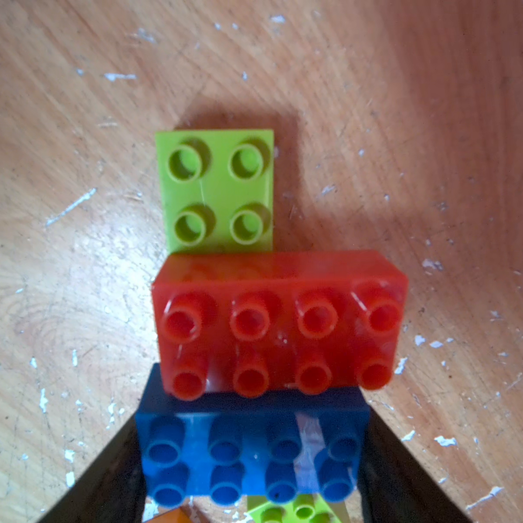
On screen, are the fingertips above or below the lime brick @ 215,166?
below
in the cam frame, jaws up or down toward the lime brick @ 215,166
up
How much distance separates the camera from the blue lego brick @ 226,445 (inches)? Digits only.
3
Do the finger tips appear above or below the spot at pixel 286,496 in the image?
above
